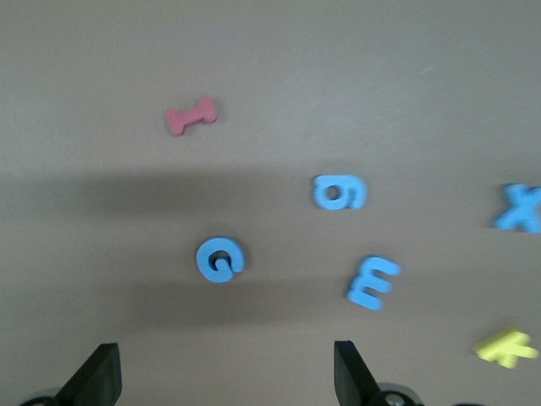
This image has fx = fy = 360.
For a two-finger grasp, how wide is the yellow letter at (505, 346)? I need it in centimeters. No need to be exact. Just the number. 4
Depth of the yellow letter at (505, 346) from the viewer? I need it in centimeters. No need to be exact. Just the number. 26
